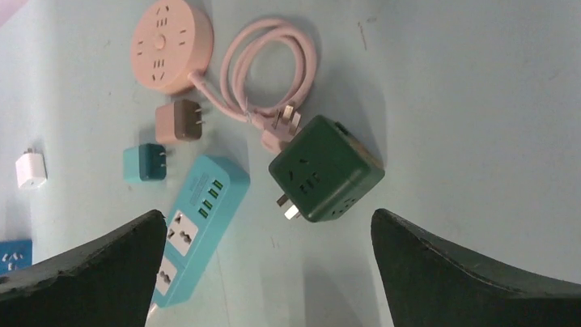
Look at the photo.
Q: From the camera's view, does the beige cube socket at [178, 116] add to the count of things on the gripper's right side?
A: no
Q: If I push the beige cube socket from its right side, will it move toward the centre or away from the centre of the photo?
A: away from the centre
Q: If you rotated this photo by 180 degrees, would the teal adapter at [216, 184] be the lower of the two, compared with the beige cube socket?
A: no
Q: Pulling a blind down over this picture from the top, which disappears first: the beige cube socket or the teal adapter?
A: the beige cube socket
